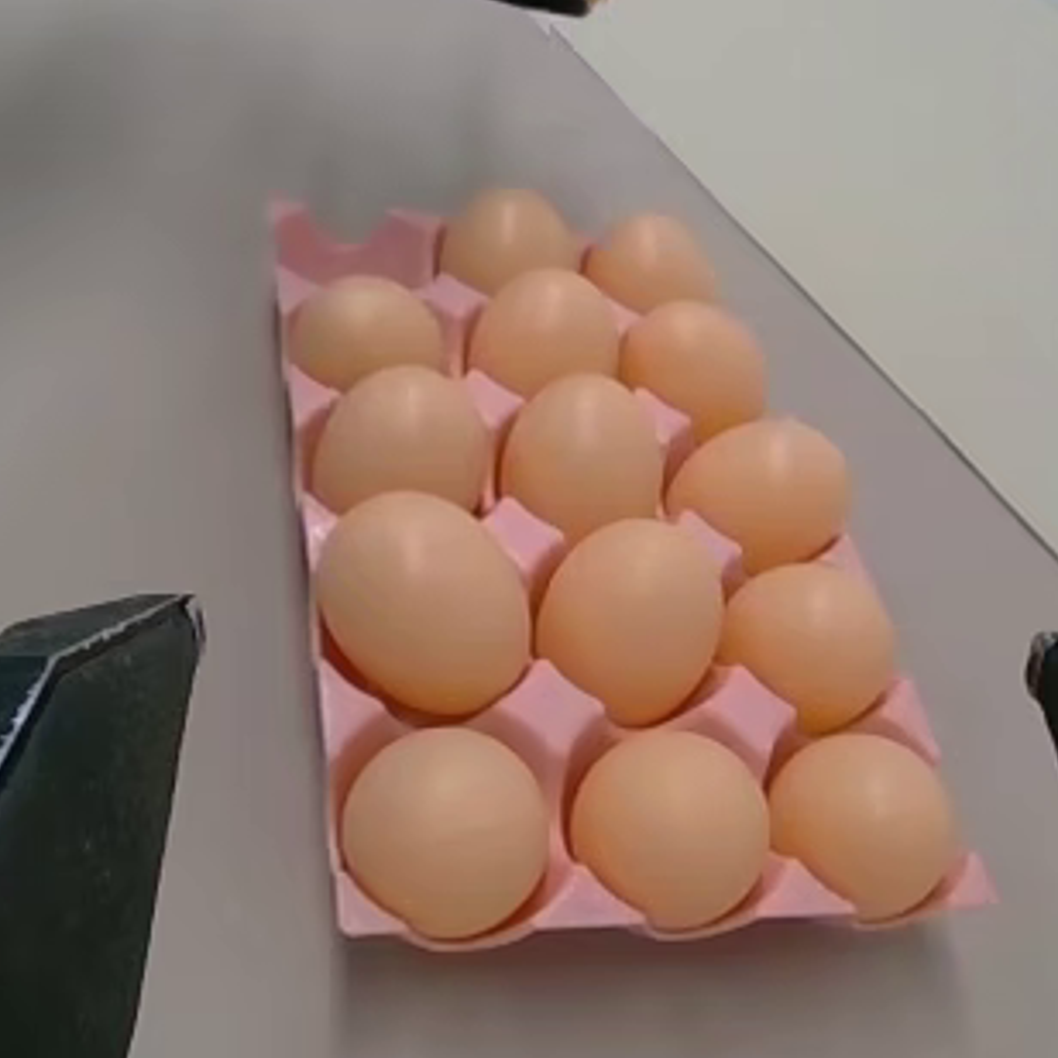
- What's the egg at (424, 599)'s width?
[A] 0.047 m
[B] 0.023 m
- [A] 0.047 m
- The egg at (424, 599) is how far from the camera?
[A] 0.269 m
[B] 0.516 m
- [A] 0.269 m
